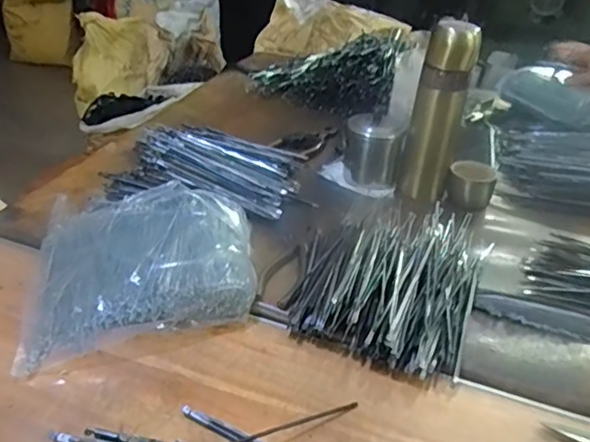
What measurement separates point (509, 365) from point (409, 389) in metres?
0.100

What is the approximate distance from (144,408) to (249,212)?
297 mm

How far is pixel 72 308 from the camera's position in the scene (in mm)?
556

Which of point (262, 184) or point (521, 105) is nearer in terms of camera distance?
point (262, 184)

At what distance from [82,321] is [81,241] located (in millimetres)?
119

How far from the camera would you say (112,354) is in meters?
0.531

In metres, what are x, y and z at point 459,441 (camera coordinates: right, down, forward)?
(0.136, 0.184, 0.479)

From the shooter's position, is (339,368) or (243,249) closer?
(339,368)

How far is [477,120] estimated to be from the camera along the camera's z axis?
1.086m

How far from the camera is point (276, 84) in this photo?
3.671ft

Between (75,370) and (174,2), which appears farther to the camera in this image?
(174,2)

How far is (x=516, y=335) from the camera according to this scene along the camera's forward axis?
0.586m

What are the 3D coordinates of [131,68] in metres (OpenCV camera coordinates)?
(-0.569, -0.532, 1.964)

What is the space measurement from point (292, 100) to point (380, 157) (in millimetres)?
357

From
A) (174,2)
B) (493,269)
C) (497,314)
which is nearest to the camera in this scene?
(497,314)

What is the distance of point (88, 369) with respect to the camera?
51.7 cm

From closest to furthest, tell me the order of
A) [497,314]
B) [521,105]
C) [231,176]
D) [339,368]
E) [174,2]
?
[339,368], [497,314], [231,176], [521,105], [174,2]

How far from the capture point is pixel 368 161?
826 mm

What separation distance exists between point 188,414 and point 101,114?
1.268m

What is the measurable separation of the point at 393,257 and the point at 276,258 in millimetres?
132

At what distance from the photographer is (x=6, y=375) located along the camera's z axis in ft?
1.642

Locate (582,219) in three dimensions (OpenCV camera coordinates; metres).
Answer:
(0.392, -0.002, 0.790)

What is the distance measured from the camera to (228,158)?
0.779 meters
